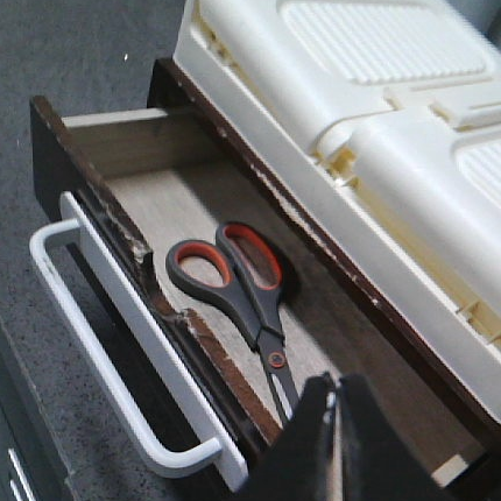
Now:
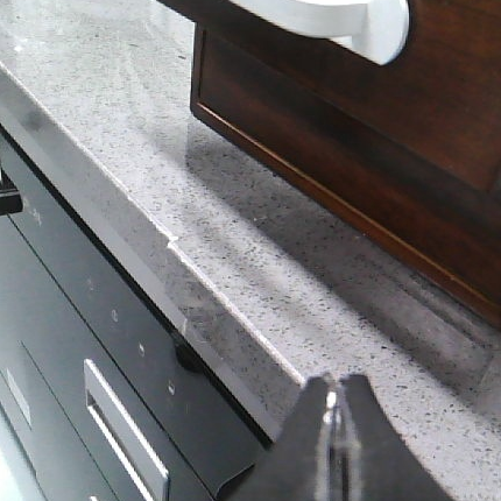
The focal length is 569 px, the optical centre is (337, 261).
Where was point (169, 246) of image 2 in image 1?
[66, 482]
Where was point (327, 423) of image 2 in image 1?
on the gripper
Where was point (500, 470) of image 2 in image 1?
out of view
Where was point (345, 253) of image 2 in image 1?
hidden
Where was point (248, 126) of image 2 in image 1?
hidden
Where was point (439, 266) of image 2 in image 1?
out of view
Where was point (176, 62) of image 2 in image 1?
hidden
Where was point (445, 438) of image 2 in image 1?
out of view
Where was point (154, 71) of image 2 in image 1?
hidden
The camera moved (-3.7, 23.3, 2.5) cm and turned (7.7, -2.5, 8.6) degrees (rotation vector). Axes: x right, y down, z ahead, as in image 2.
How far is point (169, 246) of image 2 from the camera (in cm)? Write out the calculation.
Match in image 1: (66, 482)
Lens distortion: small
Corrected for the turn = (66, 482) rotated by (-7.7, 2.5, -8.6) degrees = (122, 609)
Disparity in y = 609 - 246 = 363 px
Pixels from centre = 609 - 261 = 348 px
Depth = (focal length * move down - pixels from centre * move ahead) / disparity = (569 * 23.3 - 348 * 2.5) / 363 = (13257.7 - 870) / 363 = 12387.7 / 363 = 34.1 cm
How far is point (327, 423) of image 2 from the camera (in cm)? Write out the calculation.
Match in image 1: it moves with the camera, so can't triangulate
Depth by eye ~ 9.1 cm
